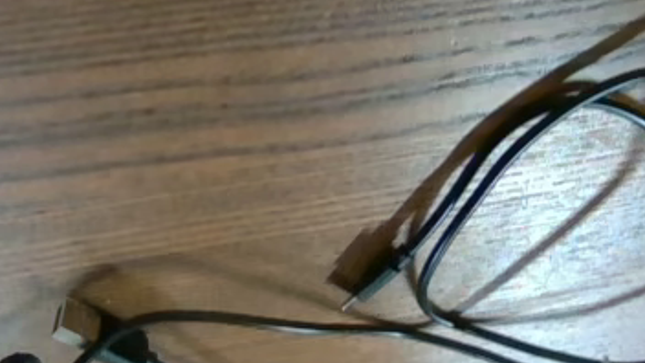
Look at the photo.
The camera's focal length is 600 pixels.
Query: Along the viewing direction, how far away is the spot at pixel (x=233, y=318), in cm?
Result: Around 18.9 cm.
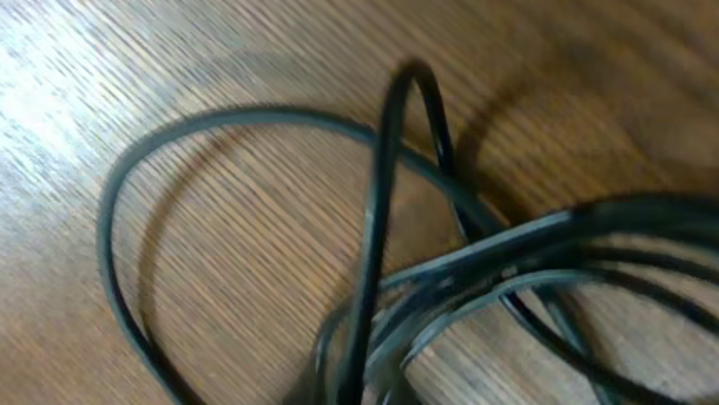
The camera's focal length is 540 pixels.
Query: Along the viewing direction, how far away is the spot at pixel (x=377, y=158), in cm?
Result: Around 11.9 cm.
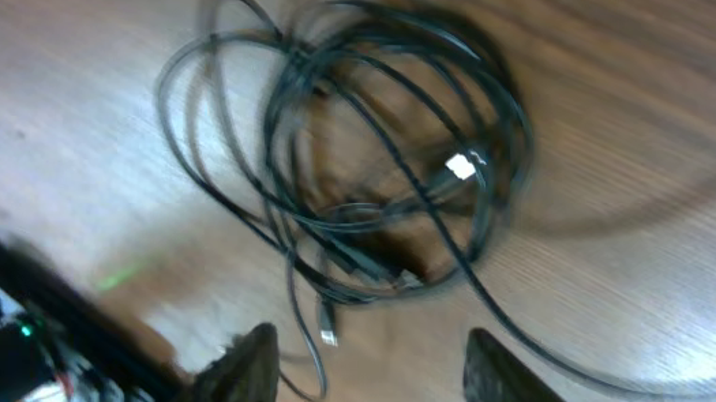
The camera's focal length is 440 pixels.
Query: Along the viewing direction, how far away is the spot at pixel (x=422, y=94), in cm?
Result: Around 18.5 cm.
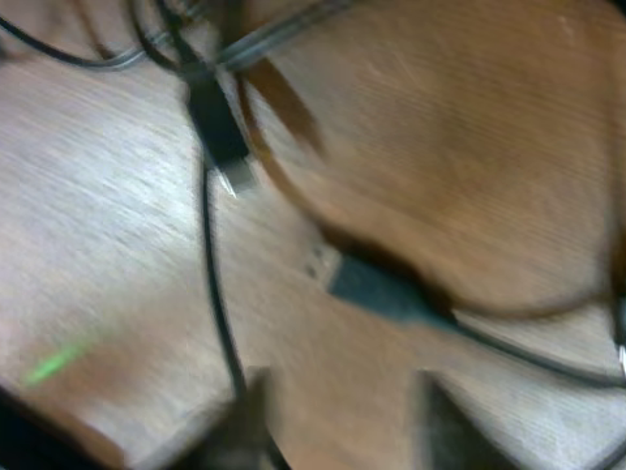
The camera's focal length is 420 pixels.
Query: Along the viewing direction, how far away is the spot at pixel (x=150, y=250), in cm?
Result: Around 17.4 cm.
